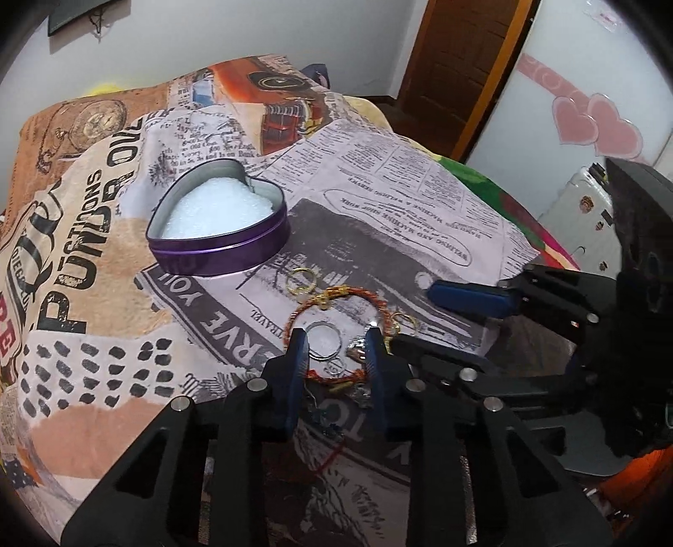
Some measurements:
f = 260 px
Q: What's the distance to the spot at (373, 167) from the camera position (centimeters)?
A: 24.9cm
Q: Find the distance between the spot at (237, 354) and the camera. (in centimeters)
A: 12.8cm
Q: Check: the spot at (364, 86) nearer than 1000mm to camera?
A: no
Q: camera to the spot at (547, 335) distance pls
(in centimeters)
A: 14.6cm
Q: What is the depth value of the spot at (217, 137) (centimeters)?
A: 23.5cm
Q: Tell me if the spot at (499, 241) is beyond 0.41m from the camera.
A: no
